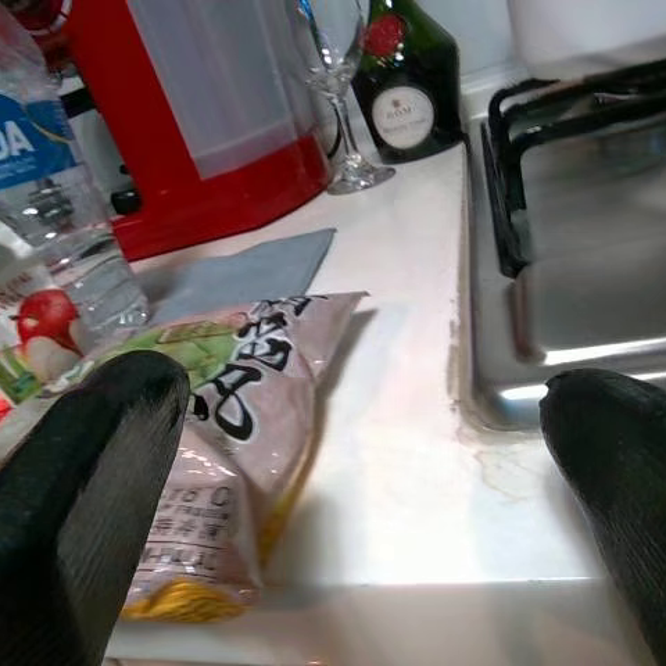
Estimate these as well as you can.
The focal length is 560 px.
1. Can you estimate how wide the round label @ (403, 110) actually is? Use centimeters.
about 5.3 centimeters
2. What's the camera depth reading for the red appliance? Use centimeters.
about 42.4 centimeters
3. Depth to the round label @ (403, 110), please. Use centimeters.
about 47.5 centimeters
